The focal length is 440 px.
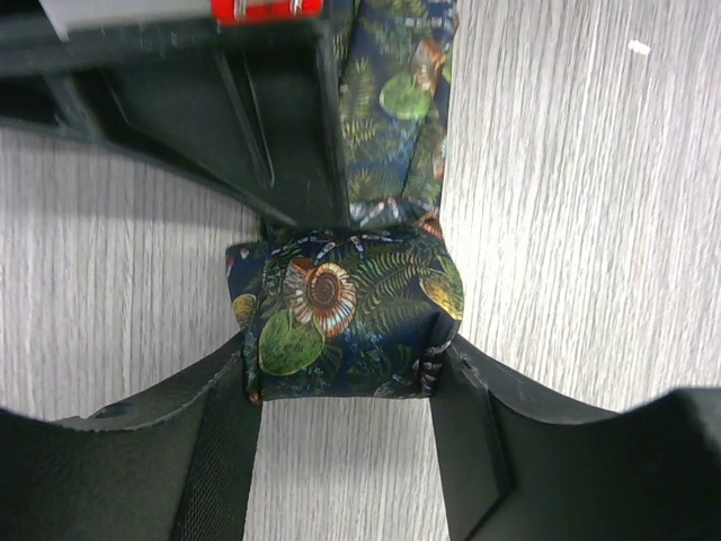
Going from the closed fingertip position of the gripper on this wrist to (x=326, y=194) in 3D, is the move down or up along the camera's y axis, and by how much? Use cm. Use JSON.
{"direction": "up", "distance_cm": 4.2}

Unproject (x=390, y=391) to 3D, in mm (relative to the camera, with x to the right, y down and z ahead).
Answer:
(8, 33, 123)

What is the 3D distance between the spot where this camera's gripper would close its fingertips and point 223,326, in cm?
5.3

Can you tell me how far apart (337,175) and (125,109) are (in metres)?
0.056

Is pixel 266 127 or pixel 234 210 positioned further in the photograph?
pixel 234 210

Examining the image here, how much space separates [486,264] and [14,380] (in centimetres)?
18.6

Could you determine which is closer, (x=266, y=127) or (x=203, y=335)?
(x=266, y=127)

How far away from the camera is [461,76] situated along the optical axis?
0.547 ft

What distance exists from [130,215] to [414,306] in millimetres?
113

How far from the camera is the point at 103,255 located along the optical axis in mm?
163

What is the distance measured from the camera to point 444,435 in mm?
119

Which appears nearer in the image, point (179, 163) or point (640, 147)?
point (179, 163)

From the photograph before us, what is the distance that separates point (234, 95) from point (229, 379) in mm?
65

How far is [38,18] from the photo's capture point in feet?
0.262

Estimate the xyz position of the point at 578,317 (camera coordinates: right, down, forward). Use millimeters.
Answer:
(89, 18, 180)

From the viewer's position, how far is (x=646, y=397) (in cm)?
18.6

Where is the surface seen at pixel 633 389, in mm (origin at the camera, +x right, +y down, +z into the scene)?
(115, 49, 185)

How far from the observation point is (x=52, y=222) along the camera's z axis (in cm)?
16.1

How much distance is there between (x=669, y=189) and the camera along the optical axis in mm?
177

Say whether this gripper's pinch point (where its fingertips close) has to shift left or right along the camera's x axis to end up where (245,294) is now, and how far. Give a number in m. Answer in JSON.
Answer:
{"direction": "left", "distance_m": 0.033}

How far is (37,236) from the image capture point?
0.528 ft

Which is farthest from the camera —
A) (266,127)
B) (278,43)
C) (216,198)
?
(216,198)

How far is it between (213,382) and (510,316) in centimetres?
12.6

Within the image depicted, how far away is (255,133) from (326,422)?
0.377ft

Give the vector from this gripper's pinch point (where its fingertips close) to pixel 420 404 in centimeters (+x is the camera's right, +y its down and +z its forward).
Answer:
(2.7, 3.5, 2.9)

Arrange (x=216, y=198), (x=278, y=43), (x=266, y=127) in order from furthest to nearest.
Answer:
1. (x=216, y=198)
2. (x=266, y=127)
3. (x=278, y=43)

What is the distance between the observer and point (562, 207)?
17.5cm
